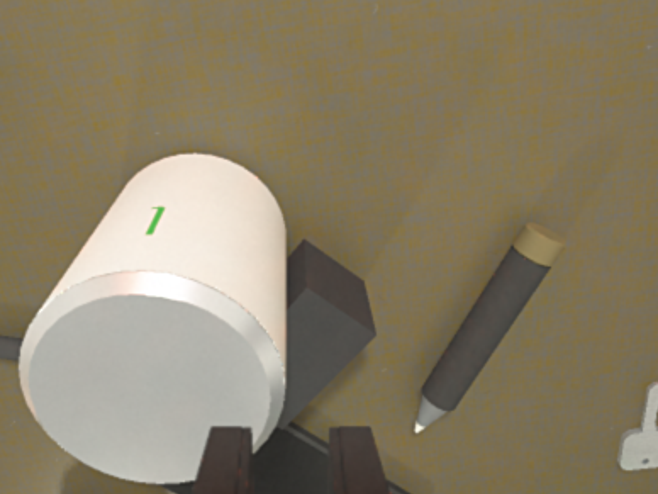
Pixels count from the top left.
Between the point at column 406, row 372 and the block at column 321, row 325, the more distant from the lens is the point at column 406, row 372.
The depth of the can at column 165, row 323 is 153 millimetres.
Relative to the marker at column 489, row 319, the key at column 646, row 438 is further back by 55 millimetres.
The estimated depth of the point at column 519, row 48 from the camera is 238 millimetres.
